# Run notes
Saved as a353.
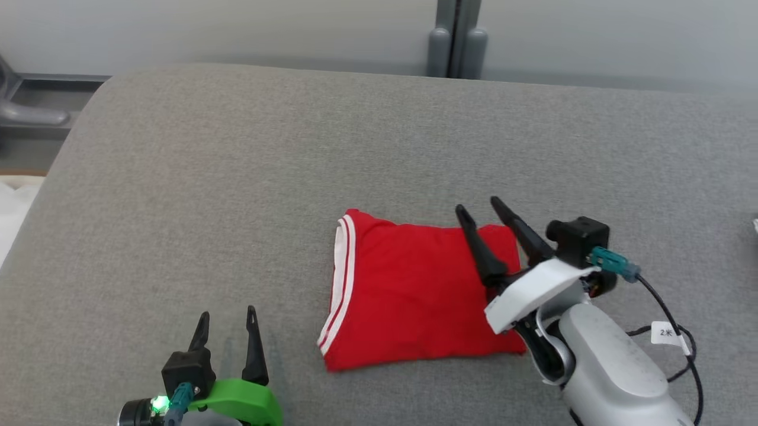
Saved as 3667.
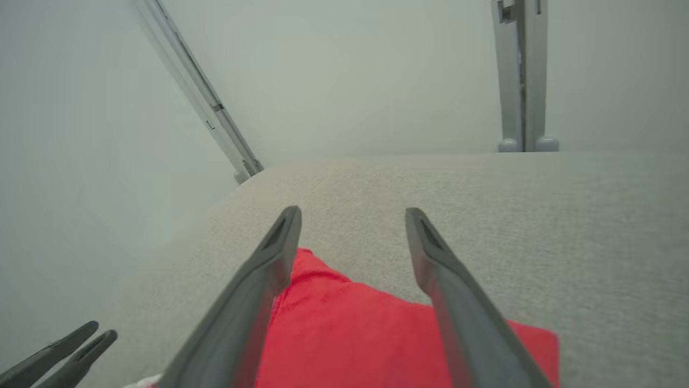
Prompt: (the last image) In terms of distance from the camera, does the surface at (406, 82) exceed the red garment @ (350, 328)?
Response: yes

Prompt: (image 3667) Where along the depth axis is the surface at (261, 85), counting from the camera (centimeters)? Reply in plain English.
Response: The camera is 88.3 cm from the surface at (261, 85).

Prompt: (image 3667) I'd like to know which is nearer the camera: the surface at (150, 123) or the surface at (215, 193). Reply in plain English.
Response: The surface at (150, 123) is nearer the lens.

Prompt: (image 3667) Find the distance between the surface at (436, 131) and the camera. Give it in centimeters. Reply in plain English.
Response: Close to 65.0 cm.

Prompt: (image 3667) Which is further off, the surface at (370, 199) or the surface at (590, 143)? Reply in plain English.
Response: The surface at (590, 143) is farther.

